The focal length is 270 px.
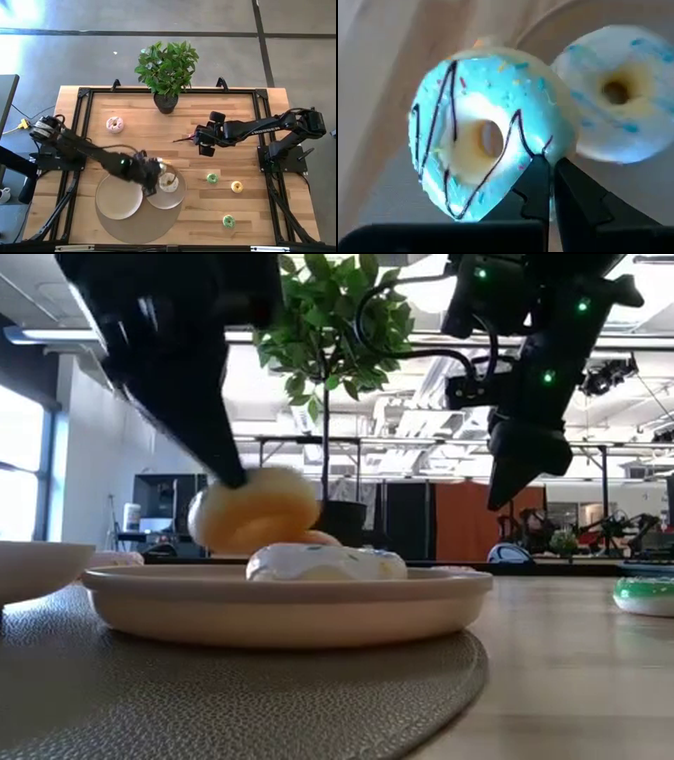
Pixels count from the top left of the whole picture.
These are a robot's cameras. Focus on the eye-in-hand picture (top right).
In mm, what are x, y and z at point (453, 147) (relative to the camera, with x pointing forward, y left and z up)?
(126, 24, -10)

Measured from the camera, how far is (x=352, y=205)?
7.49 inches

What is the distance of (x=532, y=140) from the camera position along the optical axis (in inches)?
4.11

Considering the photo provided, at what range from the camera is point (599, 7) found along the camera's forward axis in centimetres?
18.8

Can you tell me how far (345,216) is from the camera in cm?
19.0

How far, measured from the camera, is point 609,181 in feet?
0.535

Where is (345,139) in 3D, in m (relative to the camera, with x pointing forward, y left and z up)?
(0.200, 0.113, -0.009)

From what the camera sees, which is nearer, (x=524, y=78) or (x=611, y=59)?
(x=524, y=78)

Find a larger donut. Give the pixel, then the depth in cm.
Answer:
(483, 142), 13.0 cm

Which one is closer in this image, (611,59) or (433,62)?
(611,59)

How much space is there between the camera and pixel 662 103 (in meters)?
0.140

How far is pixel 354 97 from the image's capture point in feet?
0.674

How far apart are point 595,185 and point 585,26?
144 millimetres

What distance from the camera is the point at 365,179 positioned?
0.192 metres

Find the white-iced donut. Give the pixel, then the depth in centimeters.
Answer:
(623, 93), 15.1 centimeters

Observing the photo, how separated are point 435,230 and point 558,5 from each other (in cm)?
19.4

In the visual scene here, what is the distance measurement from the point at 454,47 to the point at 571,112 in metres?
0.125

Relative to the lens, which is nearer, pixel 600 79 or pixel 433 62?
pixel 600 79

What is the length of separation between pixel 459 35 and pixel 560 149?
13.8cm
